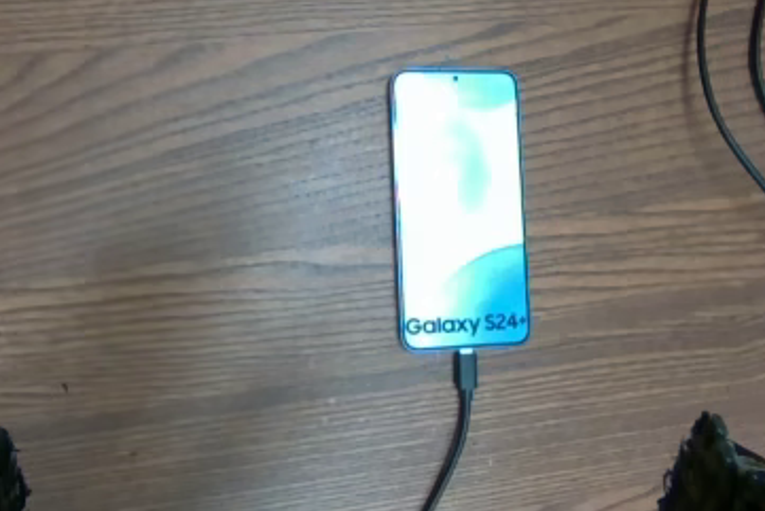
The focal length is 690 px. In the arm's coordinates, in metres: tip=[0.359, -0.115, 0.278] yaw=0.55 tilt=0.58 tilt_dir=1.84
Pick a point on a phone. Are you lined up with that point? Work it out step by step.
Phone: at (452, 104)
Spot straight below the gripper: (258, 332)
Error right in the picture ≈ 0.107 m
Error up in the picture ≈ 0.131 m
Picture right, in the arm's axes = (cos(yaw), sin(yaw)) = (cos(0.55), sin(0.55)) = (0.853, 0.523)
Picture up, in the arm's axes = (-sin(yaw), cos(yaw)) = (-0.523, 0.853)
Move = error right × picture right + error up × picture up = 0.107 × (0.853, 0.523) + 0.131 × (-0.523, 0.853) = (0.023, 0.168) m
Goal = tip + move = (0.359, -0.115) + (0.023, 0.168) = (0.382, 0.053) m
Length of the move = √(0.023² + 0.168²) = 0.170 m
Lined up (within 0.02 m)? 0.170 ≥ 0.02, so no
